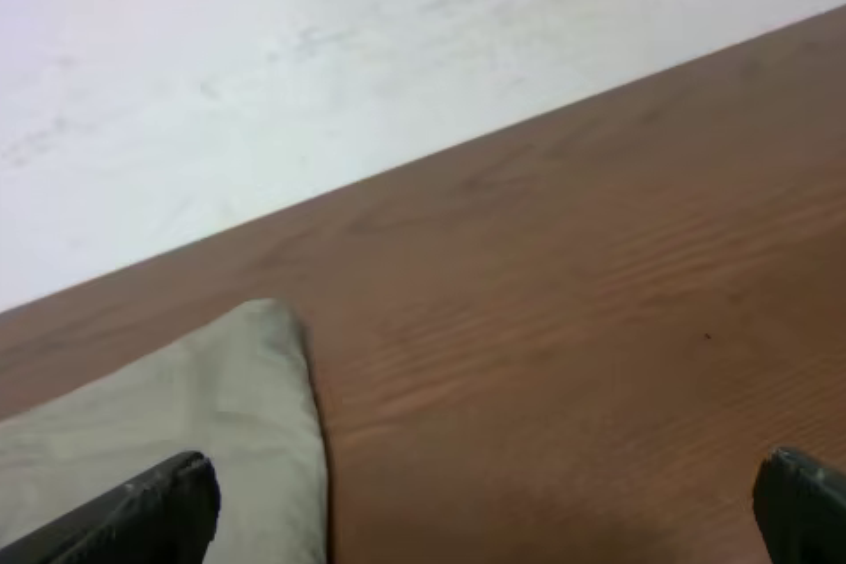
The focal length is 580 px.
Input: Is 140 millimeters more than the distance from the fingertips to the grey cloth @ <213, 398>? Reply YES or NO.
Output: NO
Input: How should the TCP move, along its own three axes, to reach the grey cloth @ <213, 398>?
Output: 161 millimeters to the left, then 140 millimeters down, then 200 millimeters forward
